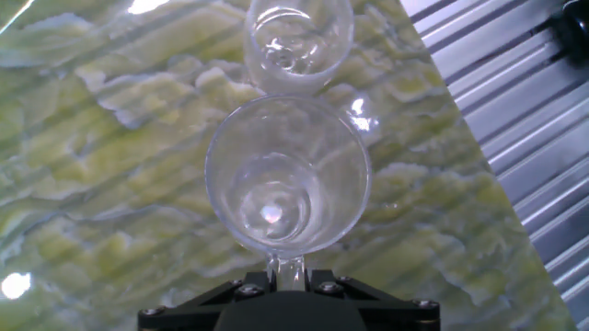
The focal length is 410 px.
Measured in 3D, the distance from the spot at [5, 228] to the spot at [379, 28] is 0.424 metres.
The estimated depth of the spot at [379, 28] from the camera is 0.457 metres.
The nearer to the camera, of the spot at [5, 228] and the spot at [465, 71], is the spot at [5, 228].
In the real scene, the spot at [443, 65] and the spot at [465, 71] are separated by 0.027 metres, point to point.
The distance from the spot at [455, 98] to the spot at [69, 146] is 0.406 metres.
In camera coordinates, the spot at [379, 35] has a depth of 0.457 metres.
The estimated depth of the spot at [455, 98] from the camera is 0.468 metres.
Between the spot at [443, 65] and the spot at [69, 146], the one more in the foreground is the spot at [69, 146].
